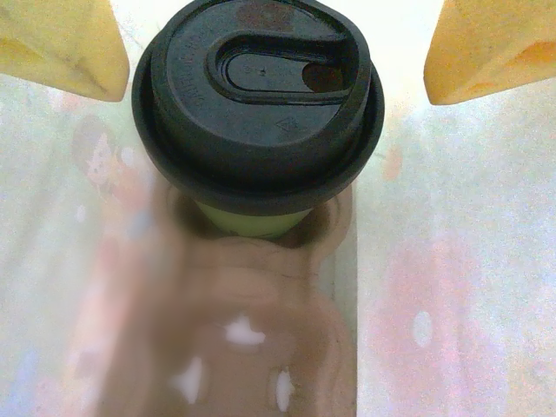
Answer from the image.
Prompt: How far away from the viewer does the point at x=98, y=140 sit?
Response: 0.243 m

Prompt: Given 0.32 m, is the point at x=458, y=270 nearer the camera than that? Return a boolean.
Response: true

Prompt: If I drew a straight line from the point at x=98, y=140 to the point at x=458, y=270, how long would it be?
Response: 0.261 m

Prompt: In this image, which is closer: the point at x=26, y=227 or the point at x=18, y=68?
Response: the point at x=18, y=68

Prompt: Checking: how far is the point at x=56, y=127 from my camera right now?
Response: 0.245 m

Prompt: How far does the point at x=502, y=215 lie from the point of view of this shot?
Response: 0.237 m

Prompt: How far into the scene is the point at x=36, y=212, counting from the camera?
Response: 0.217 m

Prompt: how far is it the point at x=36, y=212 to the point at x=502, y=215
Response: 0.314 m

